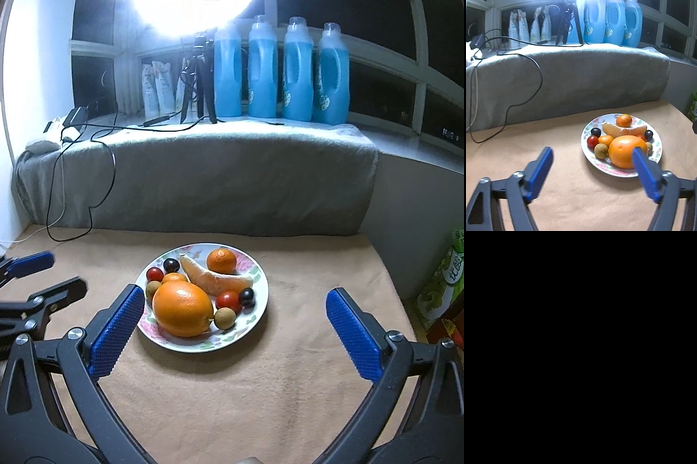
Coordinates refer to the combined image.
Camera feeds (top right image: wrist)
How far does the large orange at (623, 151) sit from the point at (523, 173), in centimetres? Around 17.4 centimetres
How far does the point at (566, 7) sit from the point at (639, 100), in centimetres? Around 41.2 centimetres
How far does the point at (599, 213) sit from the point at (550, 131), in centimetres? Around 22.5 centimetres
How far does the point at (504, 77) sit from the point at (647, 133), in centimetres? Around 36.0 centimetres
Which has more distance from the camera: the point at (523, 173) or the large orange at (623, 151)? The large orange at (623, 151)
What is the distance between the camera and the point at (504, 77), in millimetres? Around 262 millimetres
